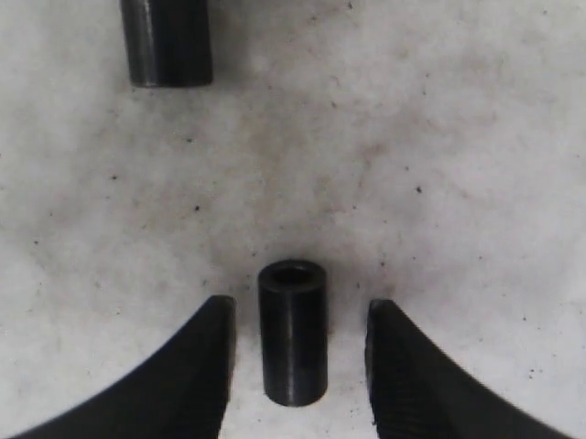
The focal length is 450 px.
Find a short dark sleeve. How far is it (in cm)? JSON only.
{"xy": [294, 334], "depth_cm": 11.2}
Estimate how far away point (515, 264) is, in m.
0.127
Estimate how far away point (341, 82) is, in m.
0.110
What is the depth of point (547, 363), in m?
0.137
